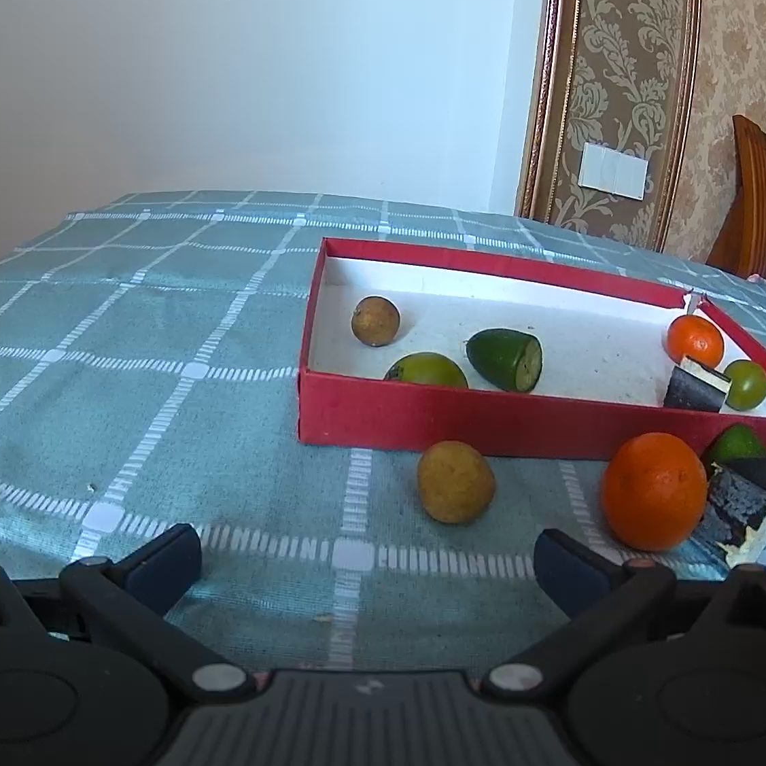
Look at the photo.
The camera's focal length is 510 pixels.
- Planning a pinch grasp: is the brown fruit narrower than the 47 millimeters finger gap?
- yes
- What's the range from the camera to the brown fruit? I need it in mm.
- 162 millimeters
